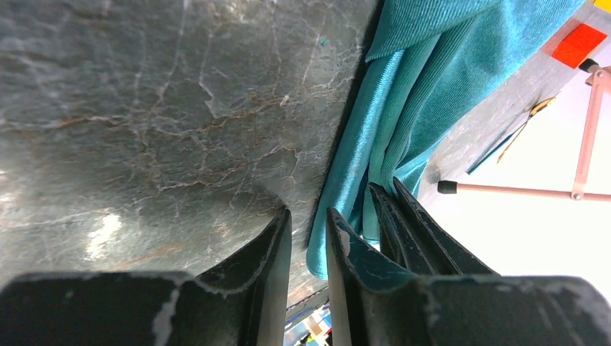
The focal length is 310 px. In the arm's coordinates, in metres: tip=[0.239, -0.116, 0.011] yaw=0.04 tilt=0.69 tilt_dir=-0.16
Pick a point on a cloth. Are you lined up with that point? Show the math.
Cloth: at (452, 45)
Where the gripper would land if lowered vertically: (297, 203)
Error right in the image ≈ 0.059 m
Error up in the image ≈ 0.070 m
Image right, in the arm's axes = (cos(yaw), sin(yaw)) = (cos(0.04), sin(0.04)) = (0.999, 0.040)
Image up, in the arm's axes = (-sin(yaw), cos(yaw)) = (-0.040, 0.999)
Move = error right · image right + error up · image up = 0.059 · (0.999, 0.040) + 0.070 · (-0.040, 0.999) = (0.056, 0.072) m
Target = tip + move = (0.239, -0.116) + (0.056, 0.072) = (0.295, -0.044) m
Length of the move = √(0.056² + 0.072²) = 0.091 m
Lined up (within 0.02 m)? 0.091 ≥ 0.02, so no
